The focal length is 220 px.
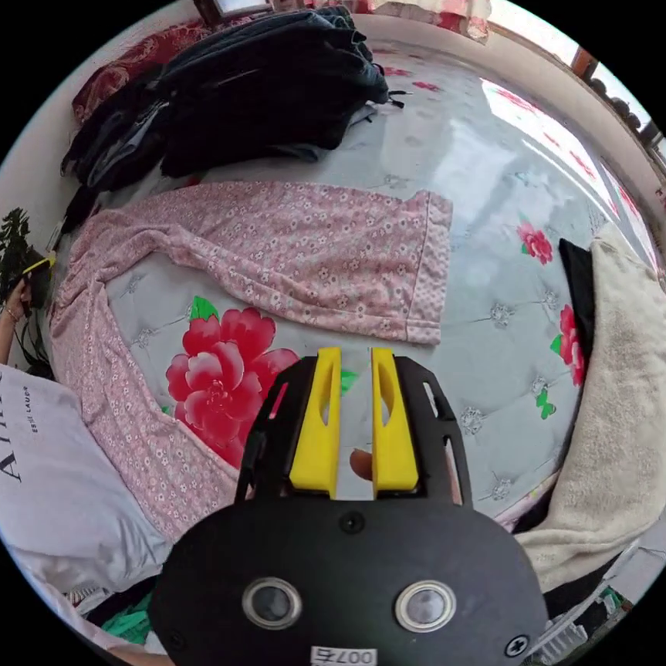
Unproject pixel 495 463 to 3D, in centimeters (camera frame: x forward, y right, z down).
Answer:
(19.1, 20.6, 15.9)

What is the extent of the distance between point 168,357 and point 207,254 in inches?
6.22

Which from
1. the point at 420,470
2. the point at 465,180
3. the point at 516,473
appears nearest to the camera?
the point at 420,470

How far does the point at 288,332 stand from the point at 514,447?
0.32m

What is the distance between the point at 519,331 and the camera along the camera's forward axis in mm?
218

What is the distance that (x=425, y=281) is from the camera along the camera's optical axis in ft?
0.79

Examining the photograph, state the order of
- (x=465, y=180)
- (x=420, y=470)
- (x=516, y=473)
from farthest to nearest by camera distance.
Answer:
1. (x=465, y=180)
2. (x=516, y=473)
3. (x=420, y=470)

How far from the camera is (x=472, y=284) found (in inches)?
9.20

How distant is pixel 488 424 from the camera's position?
7.97 inches

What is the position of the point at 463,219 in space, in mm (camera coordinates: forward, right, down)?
(250, 181, -164)

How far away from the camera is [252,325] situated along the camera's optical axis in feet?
0.82

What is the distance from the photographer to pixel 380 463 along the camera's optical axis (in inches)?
2.32

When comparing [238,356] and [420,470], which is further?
[238,356]

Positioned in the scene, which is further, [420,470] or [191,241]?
[191,241]

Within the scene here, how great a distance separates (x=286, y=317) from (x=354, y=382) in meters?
0.11

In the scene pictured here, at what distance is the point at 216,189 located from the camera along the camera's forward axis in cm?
30.2

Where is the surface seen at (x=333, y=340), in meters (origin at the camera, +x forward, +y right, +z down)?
(0.236, 0.000, 0.008)

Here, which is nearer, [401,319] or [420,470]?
[420,470]

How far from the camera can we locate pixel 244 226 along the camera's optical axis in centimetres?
27.7

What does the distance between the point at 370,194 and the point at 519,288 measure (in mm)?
243

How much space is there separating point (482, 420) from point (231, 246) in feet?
1.29

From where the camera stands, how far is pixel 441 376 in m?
0.22

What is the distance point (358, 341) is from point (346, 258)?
10.0 cm
